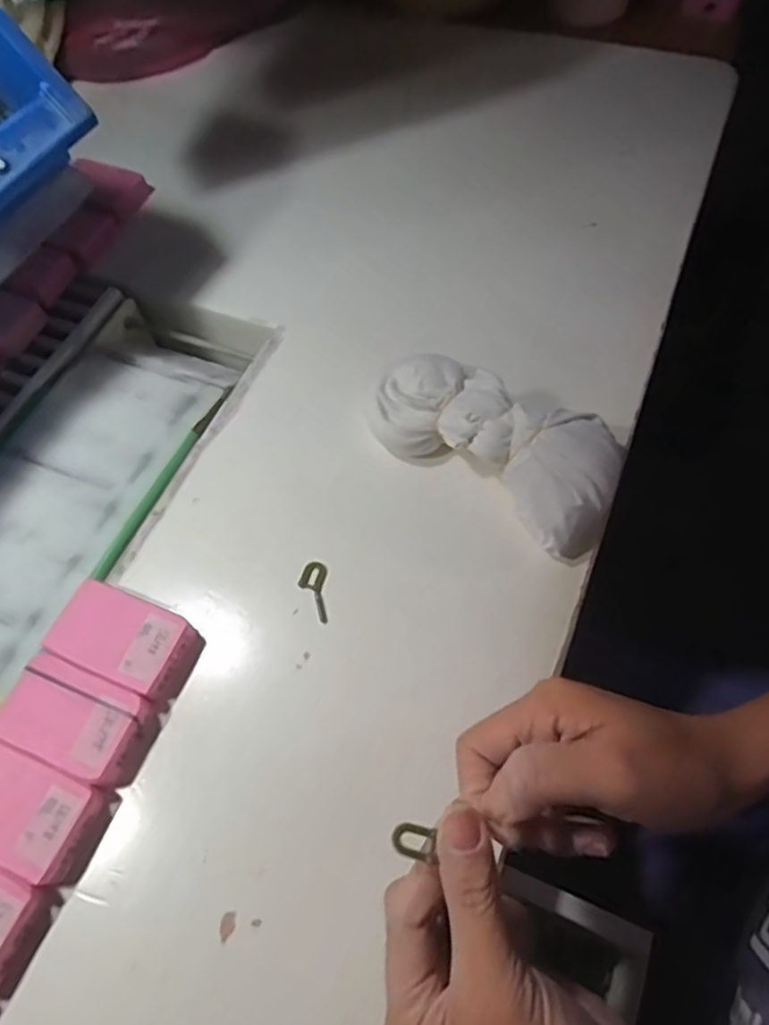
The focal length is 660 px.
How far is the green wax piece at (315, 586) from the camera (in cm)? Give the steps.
Endpoints: (320, 562), (320, 622)
Physical span ~ 3.5 cm
Span in the image = 622 - 562 = 60 px
Depth = focal length * physical span / span in the image = 660 * 3.5 / 60 = 38.5 cm
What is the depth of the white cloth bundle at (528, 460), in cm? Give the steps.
Endpoints: (384, 376), (607, 518)
Physical span ~ 16.0 cm
Span in the image = sqrt((607 - 384)**2 + (518 - 376)**2) = 264 px
Depth = focal length * physical span / span in the image = 660 * 16.0 / 264 = 40.0 cm
